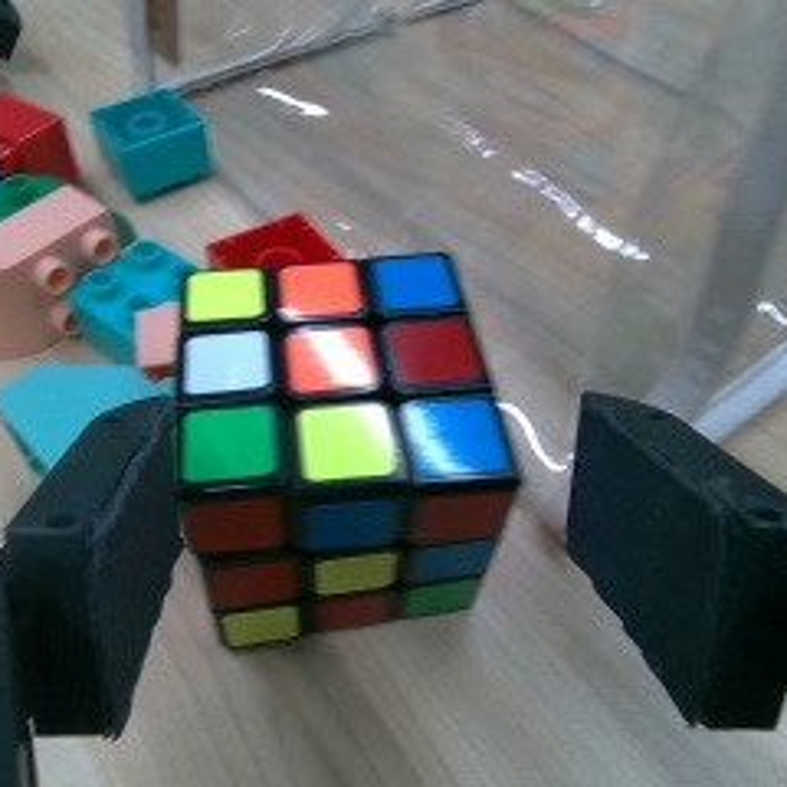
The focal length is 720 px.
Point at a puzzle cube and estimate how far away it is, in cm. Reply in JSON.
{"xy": [326, 434], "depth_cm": 12.3}
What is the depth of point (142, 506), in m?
0.080
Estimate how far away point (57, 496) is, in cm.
7.2
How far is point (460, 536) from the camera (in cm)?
13.0
